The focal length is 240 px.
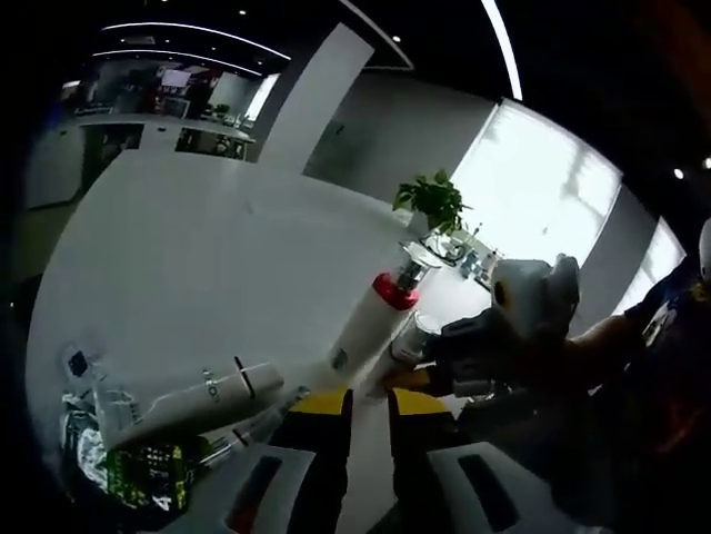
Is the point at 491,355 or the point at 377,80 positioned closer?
the point at 491,355

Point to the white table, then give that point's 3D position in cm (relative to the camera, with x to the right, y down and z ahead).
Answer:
[189, 257], at (-25.9, -3.4, 27.1)

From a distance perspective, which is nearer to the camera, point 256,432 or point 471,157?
point 256,432

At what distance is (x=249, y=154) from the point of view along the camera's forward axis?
7.302ft

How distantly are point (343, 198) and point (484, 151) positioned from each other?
6.536 feet

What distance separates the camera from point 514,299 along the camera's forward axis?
15.6cm

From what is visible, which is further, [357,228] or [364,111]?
[364,111]

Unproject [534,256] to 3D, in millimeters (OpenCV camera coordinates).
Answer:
(1747, -256, 1977)

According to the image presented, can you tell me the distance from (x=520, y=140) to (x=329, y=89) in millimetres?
2212

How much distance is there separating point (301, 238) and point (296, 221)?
9.0 cm

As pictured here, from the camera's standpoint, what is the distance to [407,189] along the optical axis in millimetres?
1154

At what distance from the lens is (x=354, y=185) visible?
112.36 inches

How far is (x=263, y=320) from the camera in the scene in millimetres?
265

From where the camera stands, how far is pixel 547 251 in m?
1.894

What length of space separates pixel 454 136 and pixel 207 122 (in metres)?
3.045

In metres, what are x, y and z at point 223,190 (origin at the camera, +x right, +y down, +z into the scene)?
(-0.385, -0.243, 0.514)

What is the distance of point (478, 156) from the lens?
2.113m

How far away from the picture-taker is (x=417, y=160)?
2401 millimetres

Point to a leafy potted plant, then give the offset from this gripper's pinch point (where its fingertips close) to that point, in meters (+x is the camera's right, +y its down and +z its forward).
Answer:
(426, 201), offset (0.297, -0.443, 0.971)
